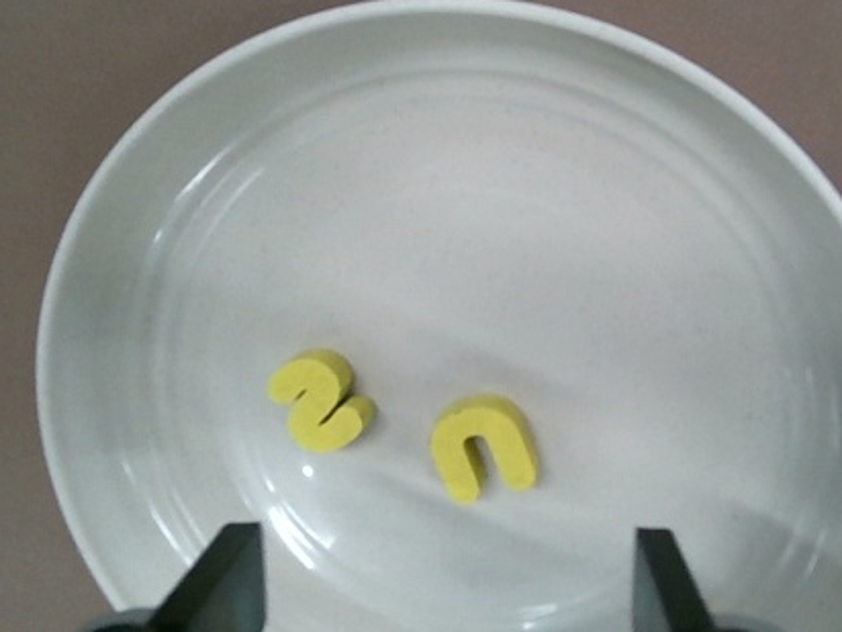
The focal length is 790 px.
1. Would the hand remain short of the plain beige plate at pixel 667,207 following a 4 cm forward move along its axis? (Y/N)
N
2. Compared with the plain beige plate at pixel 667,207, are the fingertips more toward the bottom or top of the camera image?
bottom
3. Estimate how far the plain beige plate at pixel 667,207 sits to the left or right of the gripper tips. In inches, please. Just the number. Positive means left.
-1.8
